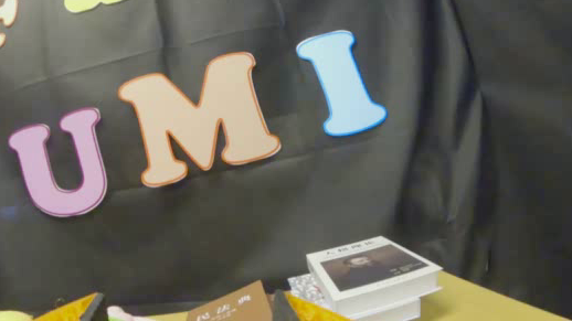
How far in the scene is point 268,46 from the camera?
95.1 centimetres

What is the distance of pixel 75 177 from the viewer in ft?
2.891

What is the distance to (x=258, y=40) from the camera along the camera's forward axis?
949 mm

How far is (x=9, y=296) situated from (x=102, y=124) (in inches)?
27.38

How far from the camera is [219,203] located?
919 mm

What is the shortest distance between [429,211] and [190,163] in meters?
0.665

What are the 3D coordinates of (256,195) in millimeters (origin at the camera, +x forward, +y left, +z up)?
(929, 73, -104)

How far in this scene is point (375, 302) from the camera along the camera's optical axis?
1.547 feet

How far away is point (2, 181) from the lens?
2.757ft

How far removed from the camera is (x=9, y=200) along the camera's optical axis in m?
0.838

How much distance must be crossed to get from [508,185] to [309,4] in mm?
804

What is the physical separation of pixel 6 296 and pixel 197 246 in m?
0.652

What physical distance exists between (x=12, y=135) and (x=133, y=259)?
574 mm

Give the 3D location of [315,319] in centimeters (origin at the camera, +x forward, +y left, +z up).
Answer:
(12.2, -1.4, -6.6)

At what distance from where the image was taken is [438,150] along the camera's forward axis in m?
0.948

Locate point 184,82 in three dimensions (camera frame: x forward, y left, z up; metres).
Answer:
(0.924, 0.264, 0.243)

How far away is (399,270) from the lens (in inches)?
20.81

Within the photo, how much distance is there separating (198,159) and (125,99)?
28.1cm
